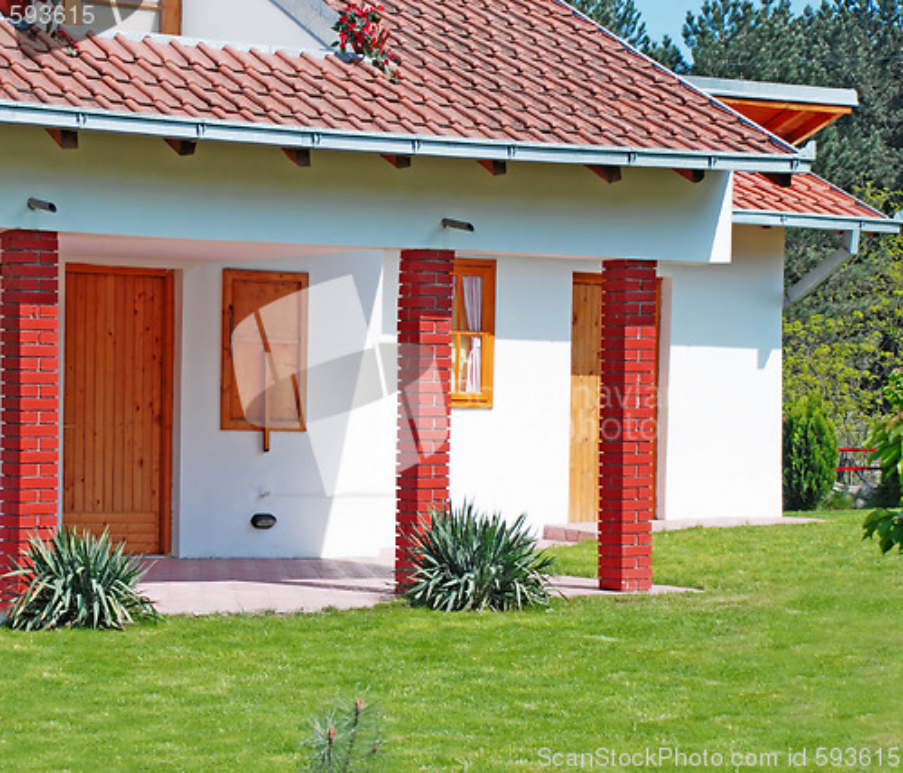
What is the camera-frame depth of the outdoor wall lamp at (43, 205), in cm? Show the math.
Opposite edges: (27, 201), (57, 210)
Real size parallel to the image plane ≈ 20.3 cm
Size in the image = √((57 - 27)² + (210 - 201)²) = 31 px
Focal length ≈ 1580 px
Depth = focal length · real size / size in the image = 1580 · 20.3 / 31 = 1034.6 cm
